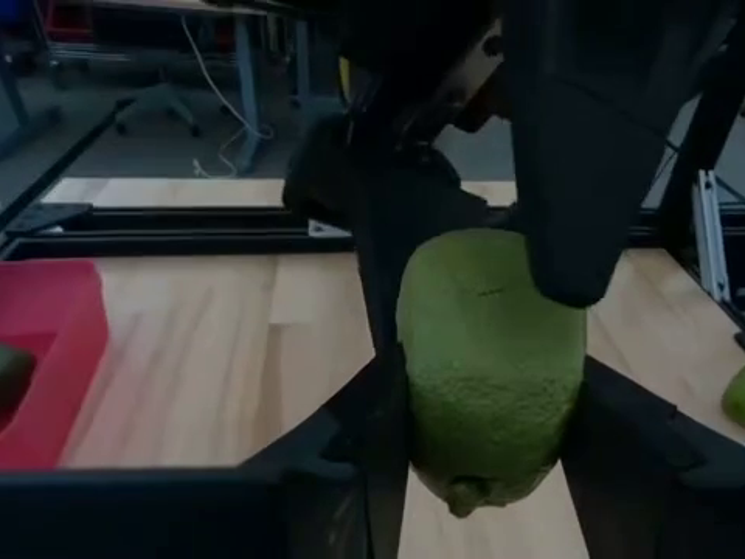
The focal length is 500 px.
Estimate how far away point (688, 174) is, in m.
0.589
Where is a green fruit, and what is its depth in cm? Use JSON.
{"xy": [491, 339], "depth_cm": 8.8}
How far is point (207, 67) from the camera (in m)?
3.051
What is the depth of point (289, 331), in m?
0.454
